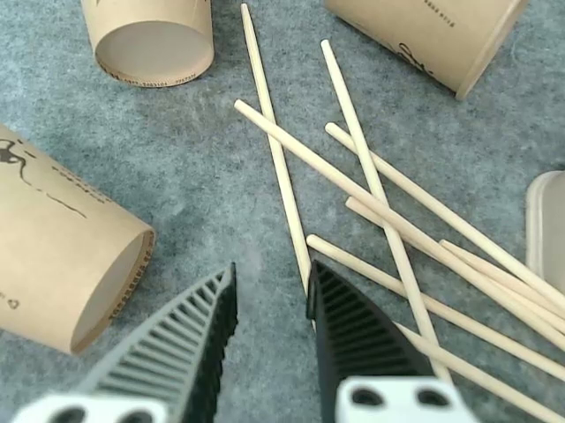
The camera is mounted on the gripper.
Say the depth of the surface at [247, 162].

0.193m

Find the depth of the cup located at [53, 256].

0.124m

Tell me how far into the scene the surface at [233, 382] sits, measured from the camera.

0.166m

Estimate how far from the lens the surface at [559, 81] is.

0.205m

